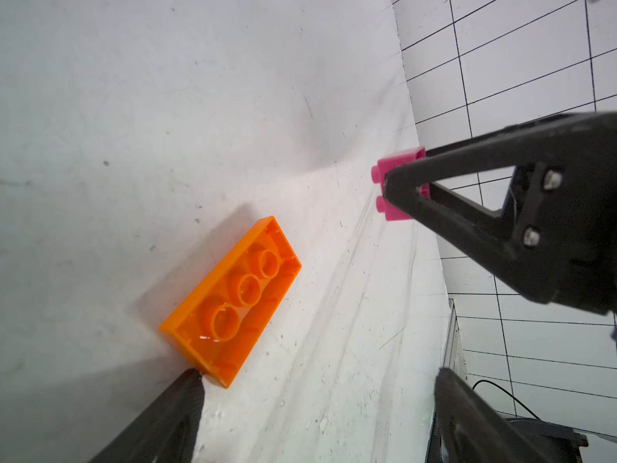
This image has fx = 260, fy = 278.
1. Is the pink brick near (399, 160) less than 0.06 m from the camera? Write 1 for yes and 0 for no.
0
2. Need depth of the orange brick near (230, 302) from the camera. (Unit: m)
0.106
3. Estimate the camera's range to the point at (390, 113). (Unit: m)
0.369
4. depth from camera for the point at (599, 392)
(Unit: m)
0.475
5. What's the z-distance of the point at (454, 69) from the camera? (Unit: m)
0.477
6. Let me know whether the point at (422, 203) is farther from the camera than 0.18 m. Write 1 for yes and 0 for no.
0
